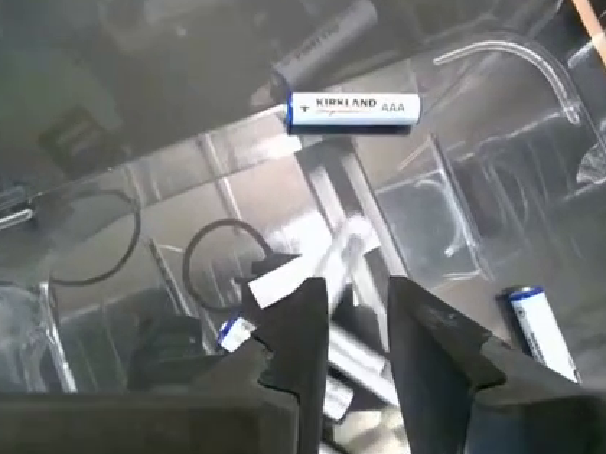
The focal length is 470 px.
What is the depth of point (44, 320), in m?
0.148
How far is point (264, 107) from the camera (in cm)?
16.3
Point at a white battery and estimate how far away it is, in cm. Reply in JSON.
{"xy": [528, 301], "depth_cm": 14.5}
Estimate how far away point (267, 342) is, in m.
0.073
